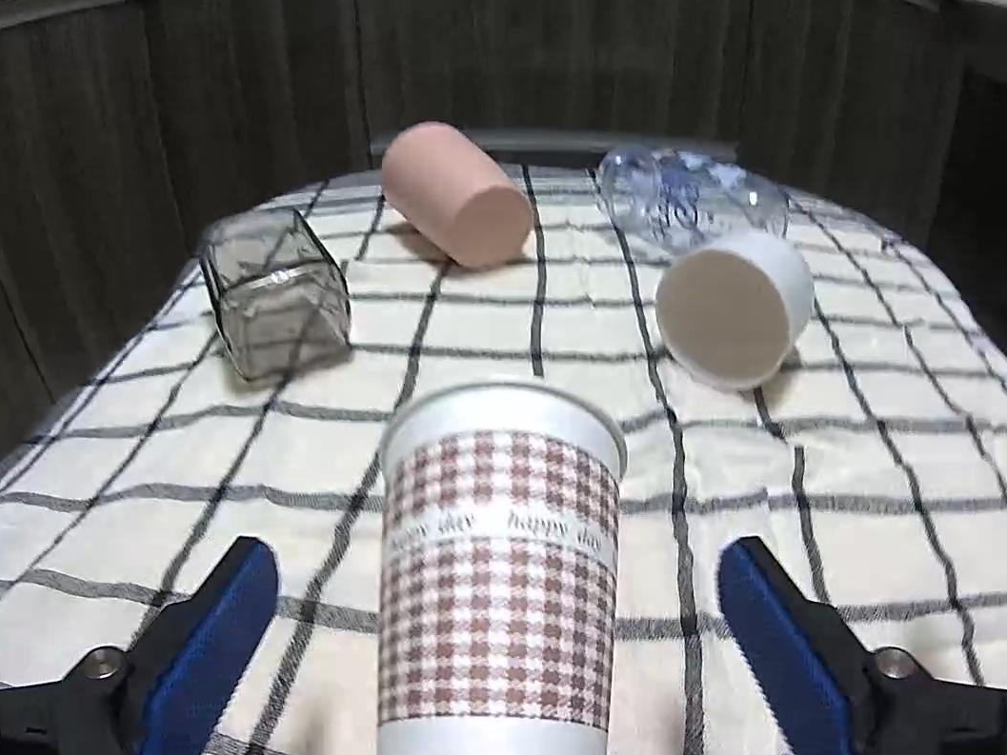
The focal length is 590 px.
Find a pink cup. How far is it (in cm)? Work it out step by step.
Location: (443, 181)
Edge pixels: (422, 235), (490, 158)
Size in the image = √((490 - 422)² + (235 - 158)²) = 103 px
Actual size ≈ 6.5 cm
Depth = focal length × actual size / size in the image = 590 × 6.5 / 103 = 37.2 cm
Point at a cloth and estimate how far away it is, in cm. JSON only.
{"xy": [924, 494], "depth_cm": 20.1}
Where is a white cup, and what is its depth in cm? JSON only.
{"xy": [734, 301], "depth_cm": 24.2}
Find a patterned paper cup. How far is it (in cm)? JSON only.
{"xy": [501, 516], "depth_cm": 12.7}
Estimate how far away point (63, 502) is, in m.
0.198
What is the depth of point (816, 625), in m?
0.074
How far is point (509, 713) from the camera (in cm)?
9.8
